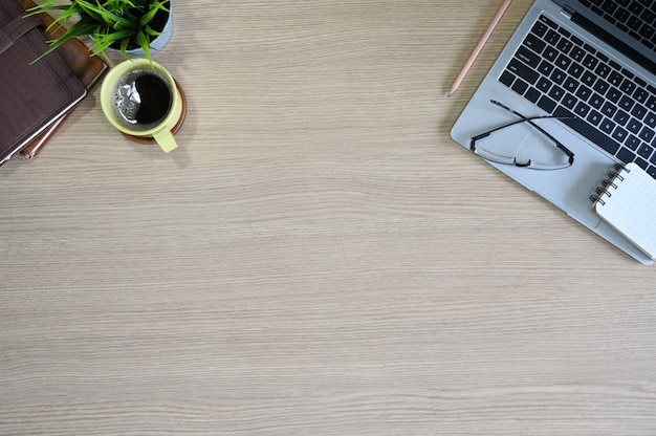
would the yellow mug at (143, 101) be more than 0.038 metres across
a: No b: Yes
b
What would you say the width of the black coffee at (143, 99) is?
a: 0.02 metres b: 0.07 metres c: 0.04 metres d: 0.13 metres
b
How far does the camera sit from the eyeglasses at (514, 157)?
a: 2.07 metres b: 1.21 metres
b
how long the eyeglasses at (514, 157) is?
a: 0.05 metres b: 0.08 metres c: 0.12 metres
c
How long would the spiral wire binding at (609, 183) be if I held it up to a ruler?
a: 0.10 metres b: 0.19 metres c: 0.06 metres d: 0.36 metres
c
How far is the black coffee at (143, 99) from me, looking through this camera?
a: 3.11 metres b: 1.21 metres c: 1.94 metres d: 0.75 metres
b
